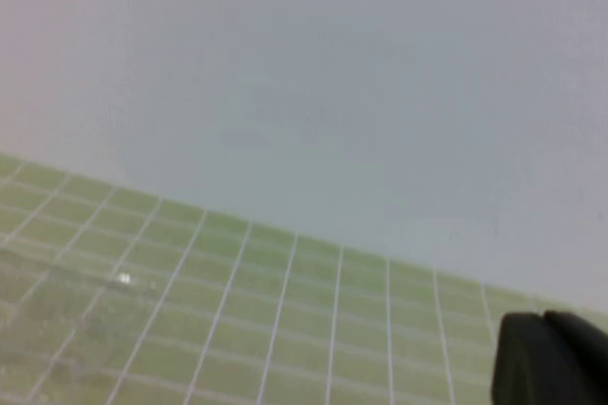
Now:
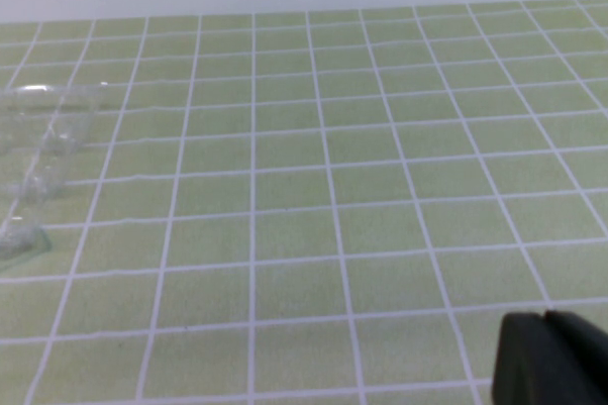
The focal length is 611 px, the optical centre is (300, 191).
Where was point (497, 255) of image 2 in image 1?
out of view
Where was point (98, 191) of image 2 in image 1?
[115, 393]
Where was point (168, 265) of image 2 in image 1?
out of view
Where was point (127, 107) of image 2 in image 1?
[163, 305]
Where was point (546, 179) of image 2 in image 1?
out of view
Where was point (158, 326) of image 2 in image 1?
out of view
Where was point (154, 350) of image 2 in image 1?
out of view
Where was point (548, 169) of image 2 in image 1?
out of view
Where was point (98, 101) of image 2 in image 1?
[140, 290]
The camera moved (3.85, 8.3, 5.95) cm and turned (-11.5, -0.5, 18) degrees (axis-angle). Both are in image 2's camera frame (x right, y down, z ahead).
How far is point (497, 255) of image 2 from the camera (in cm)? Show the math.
Match in image 1: out of view, so can't triangulate
Depth ~ 33.8 cm
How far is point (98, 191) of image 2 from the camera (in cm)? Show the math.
Match in image 1: (115, 393)
Lens distortion: small
With the camera's turn undone = (115, 393) rotated by (11.5, 0.5, -18) degrees = (179, 308)
Disparity in y = 308 - 191 = 117 px
Pixels from centre = 308 - 191 = 117 px
Depth = (focal length * move down - pixels from centre * move ahead) / disparity = (611 * 8.3 - 117 * 5.95) / 117 = (5071.3 - 696.15) / 117 = 4375.15 / 117 = 37.4 cm
